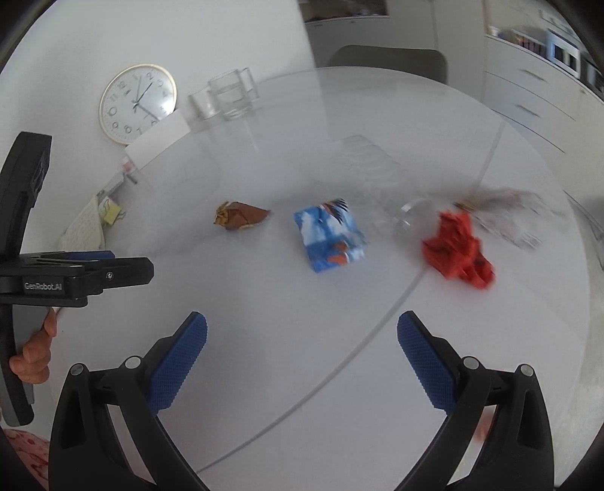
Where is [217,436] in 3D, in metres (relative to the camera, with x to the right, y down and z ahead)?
(-0.074, 0.165, 0.147)

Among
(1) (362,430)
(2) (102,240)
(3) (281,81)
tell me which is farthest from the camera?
(3) (281,81)

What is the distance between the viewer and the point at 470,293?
16.7 centimetres

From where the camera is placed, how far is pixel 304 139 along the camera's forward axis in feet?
1.180

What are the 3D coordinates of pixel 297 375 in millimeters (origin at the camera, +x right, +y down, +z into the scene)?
(-3, 102, 169)

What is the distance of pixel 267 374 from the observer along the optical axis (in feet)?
0.572

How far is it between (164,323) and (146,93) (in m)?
0.646

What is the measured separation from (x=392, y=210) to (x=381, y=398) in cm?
14.9

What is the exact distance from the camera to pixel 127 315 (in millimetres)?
244

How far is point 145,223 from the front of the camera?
34.7 cm

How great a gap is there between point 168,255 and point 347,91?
52.7cm

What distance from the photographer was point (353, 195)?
0.263m

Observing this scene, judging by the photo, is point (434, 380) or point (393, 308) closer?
point (434, 380)

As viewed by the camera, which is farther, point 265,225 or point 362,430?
point 265,225

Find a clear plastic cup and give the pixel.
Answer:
(412, 219)

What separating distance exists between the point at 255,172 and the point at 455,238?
286 millimetres

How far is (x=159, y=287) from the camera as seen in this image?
25.6 centimetres

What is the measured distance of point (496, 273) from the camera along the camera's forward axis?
166 mm
